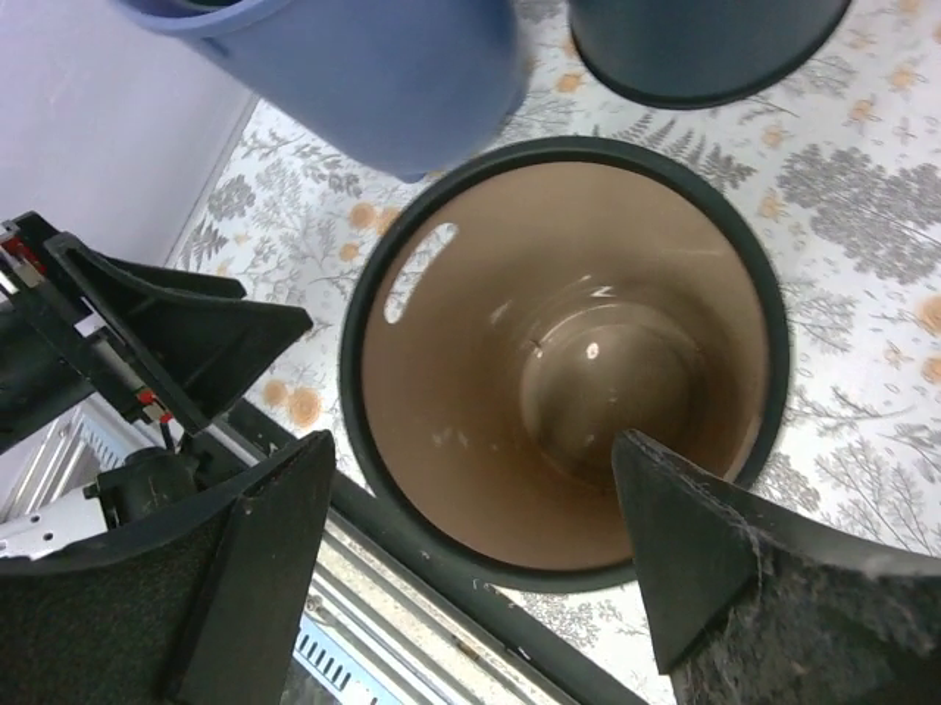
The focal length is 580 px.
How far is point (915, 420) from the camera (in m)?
0.398
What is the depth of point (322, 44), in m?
0.334
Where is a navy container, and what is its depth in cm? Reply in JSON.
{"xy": [668, 52], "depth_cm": 42.1}
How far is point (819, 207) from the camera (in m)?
0.436
